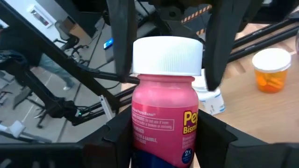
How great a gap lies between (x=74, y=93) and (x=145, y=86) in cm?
296.2

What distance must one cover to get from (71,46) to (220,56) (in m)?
4.351

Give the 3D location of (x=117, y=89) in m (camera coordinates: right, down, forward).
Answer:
(-0.149, 0.020, 0.735)

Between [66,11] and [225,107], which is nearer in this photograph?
[225,107]

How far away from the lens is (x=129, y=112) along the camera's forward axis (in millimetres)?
91

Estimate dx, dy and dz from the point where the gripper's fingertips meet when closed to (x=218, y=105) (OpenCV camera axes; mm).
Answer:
(110, 16, 149)

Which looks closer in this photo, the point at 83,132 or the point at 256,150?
the point at 256,150

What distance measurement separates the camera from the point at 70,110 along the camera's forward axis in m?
0.701

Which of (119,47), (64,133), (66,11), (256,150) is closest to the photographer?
(256,150)

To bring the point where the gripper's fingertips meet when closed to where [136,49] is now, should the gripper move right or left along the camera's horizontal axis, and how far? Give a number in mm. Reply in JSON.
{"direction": "left", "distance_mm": 17}

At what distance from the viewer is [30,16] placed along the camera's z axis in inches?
149.46

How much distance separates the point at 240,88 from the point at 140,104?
28.1cm

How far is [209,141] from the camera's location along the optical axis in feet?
0.241

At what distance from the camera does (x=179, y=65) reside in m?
0.073

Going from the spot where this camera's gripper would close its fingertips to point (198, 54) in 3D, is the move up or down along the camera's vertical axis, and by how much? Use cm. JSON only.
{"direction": "up", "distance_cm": 3.5}

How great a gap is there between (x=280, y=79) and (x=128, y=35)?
0.261 meters

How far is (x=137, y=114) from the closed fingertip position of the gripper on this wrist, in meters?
0.034

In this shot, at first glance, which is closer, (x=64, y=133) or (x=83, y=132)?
(x=83, y=132)

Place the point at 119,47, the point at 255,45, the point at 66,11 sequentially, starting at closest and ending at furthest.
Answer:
the point at 119,47
the point at 255,45
the point at 66,11

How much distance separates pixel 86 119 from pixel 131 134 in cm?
71.3

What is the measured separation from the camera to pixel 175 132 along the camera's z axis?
7.4 cm

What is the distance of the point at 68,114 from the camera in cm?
70.1

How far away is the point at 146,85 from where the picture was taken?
0.259ft

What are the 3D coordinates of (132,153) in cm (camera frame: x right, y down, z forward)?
(-0.8, 3.8, 8.4)

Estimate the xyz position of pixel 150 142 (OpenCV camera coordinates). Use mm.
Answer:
(1, 29, 76)

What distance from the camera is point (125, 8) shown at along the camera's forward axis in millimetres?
90
